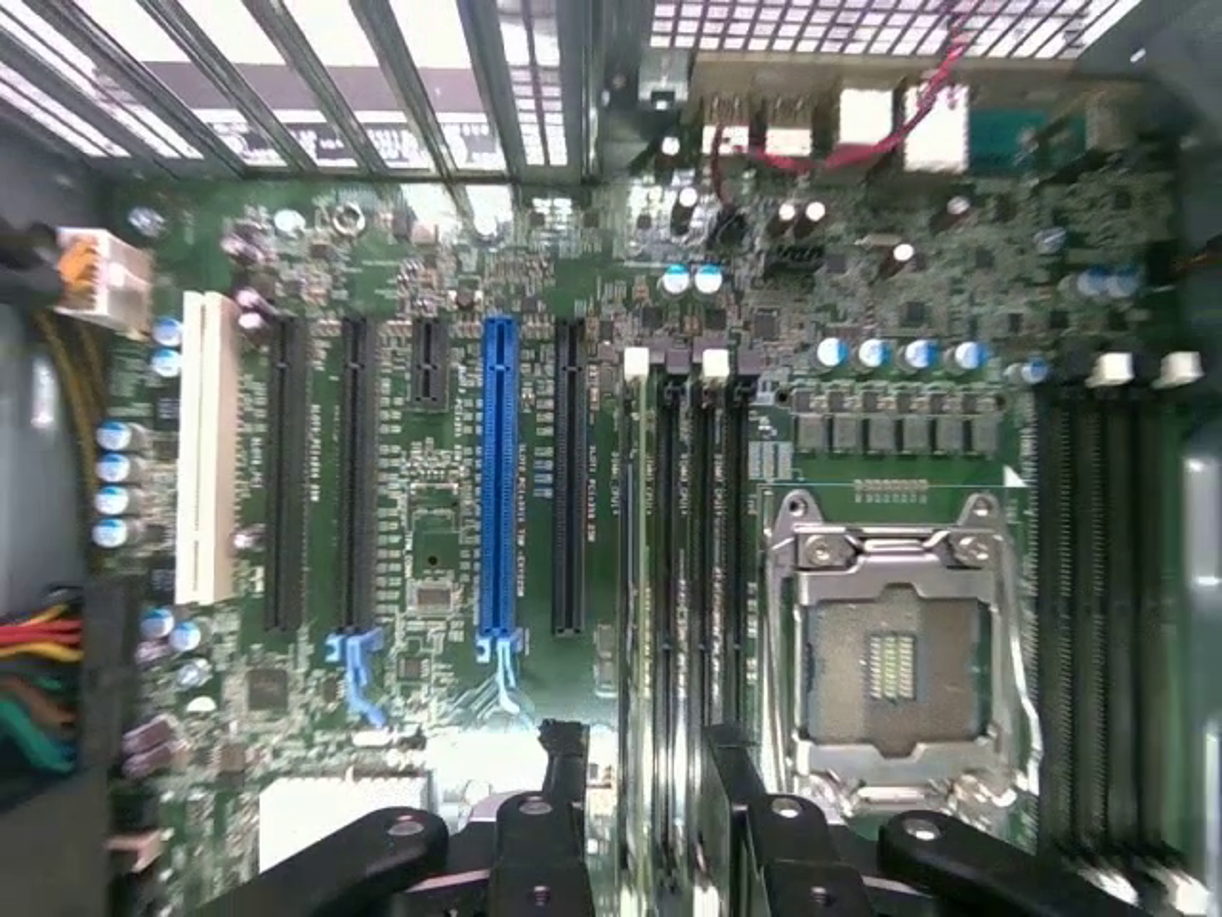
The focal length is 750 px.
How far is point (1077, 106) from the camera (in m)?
0.208
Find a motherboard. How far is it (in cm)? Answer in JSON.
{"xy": [646, 459], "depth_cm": 22.1}
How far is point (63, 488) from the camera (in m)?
0.208
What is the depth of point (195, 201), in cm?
22.1
